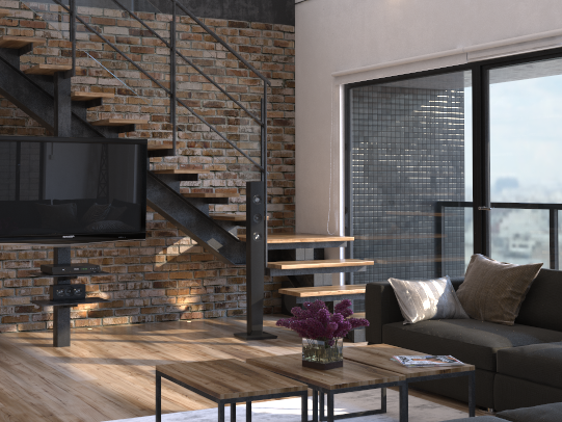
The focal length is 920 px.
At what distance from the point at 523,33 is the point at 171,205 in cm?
297

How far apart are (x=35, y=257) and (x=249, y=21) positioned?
2874mm

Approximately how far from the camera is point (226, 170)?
8212 mm

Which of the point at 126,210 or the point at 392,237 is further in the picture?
the point at 392,237

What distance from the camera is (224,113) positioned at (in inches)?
279

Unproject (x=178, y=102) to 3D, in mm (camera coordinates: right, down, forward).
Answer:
(-774, -818, 6881)

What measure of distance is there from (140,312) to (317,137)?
2195 mm

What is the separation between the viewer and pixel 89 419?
4.59m

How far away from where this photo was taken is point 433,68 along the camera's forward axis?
6950 millimetres

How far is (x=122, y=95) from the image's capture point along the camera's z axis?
7.66 meters

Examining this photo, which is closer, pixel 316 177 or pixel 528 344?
pixel 528 344

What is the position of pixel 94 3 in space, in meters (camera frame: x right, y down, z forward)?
(-1.35, -1.50, 6.51)

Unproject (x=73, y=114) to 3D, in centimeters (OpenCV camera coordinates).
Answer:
(-159, -74, 694)

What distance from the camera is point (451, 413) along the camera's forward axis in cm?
486

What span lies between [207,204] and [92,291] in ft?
3.94

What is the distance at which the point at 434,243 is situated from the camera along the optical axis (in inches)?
280

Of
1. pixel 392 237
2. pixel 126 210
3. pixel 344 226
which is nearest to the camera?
pixel 126 210

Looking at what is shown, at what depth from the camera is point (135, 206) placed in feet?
22.1

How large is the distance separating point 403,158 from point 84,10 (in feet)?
8.99

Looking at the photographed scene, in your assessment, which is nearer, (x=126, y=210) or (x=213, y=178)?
(x=126, y=210)

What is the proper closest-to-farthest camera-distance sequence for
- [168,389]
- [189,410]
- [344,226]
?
[189,410], [168,389], [344,226]

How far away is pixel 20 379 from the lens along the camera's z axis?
548 centimetres

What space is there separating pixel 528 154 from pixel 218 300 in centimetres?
312
